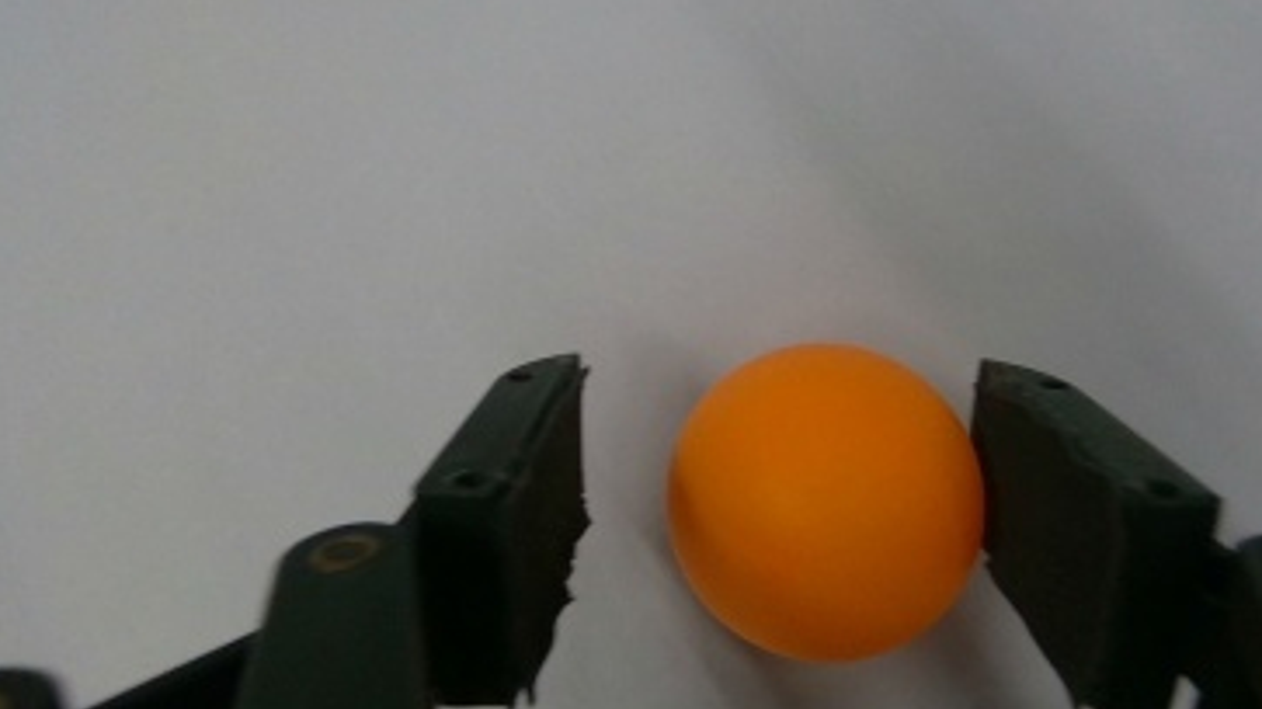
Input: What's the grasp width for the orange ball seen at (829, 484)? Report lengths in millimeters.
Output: 35
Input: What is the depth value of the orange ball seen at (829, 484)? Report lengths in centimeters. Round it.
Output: 9
